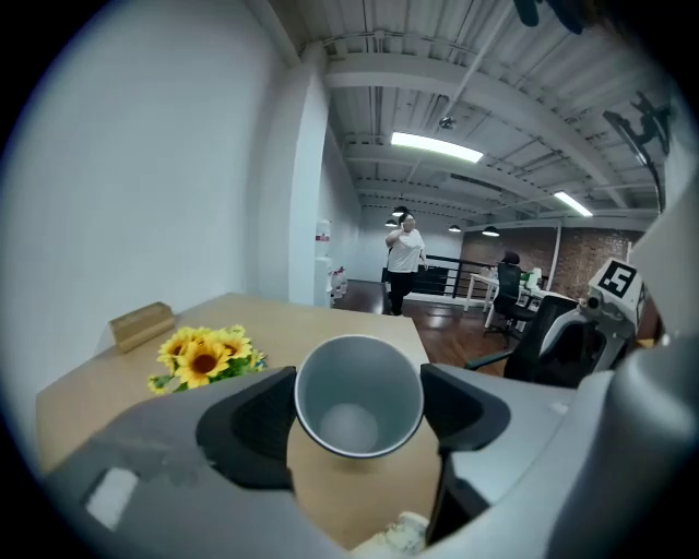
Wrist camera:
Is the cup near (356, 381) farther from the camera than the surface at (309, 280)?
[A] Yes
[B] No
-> [B] No
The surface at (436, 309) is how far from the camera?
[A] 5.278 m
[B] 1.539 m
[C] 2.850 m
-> [C] 2.850 m
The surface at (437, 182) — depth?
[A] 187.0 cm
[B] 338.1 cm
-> [B] 338.1 cm
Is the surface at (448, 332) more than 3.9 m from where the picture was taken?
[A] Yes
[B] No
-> [B] No
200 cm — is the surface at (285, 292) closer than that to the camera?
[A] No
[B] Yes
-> [B] Yes
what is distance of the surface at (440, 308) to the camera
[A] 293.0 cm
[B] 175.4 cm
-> [A] 293.0 cm
